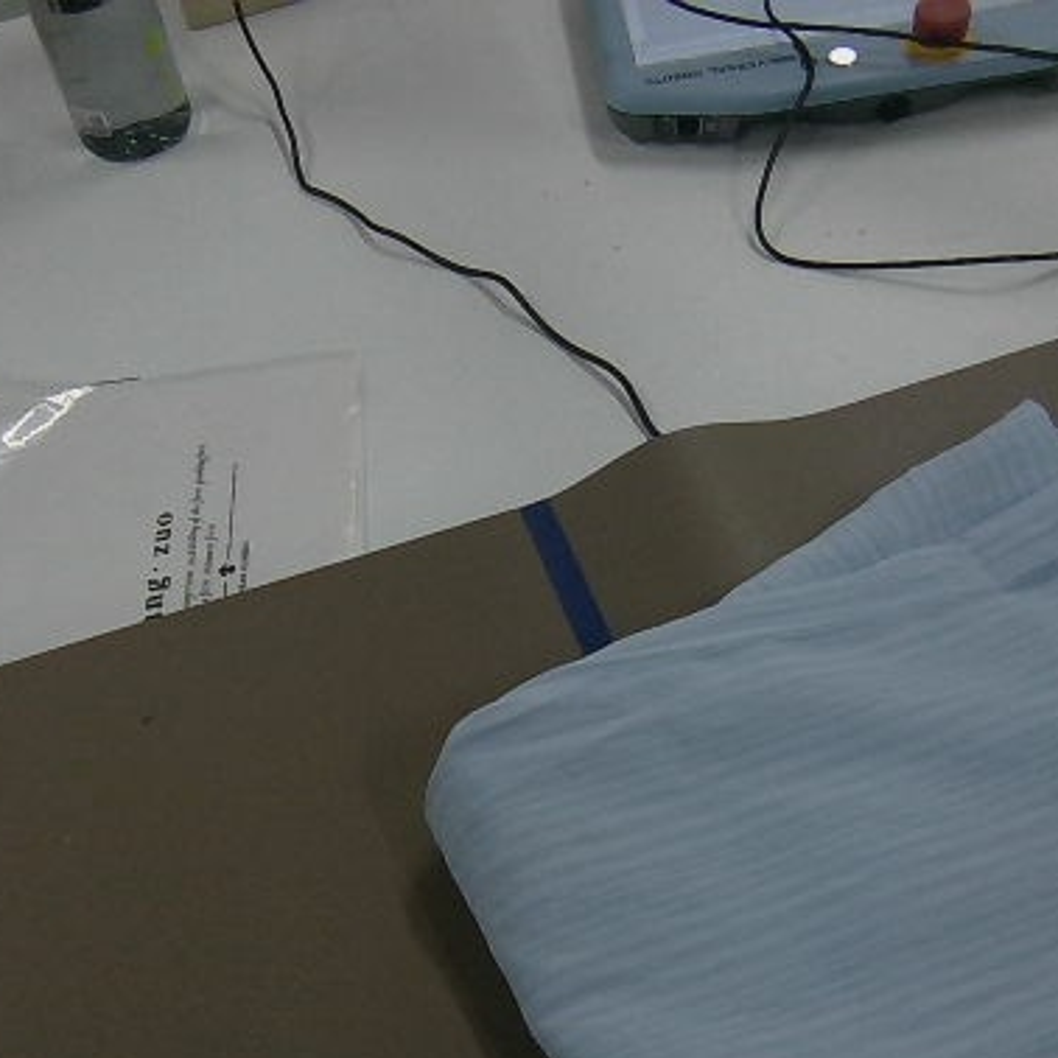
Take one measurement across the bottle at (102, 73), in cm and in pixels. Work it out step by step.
Physical size: about 6.5 cm
Edge pixels: (61, 88), (170, 51)
Size in pixels = sqrt((170 - 61)^2 + (88 - 51)^2) = 115 px
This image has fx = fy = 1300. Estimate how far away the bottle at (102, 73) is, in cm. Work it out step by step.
Distance from the camera = focal length * physical size / size in pixels = 1300 * 6.5 / 115 = 73.5 cm
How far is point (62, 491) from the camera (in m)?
0.601
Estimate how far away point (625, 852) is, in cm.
32.1
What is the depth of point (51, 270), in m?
0.714
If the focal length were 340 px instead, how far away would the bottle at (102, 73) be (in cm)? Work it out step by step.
Distance from the camera = focal length * physical size / size in pixels = 340 * 6.5 / 115 = 19.2 cm
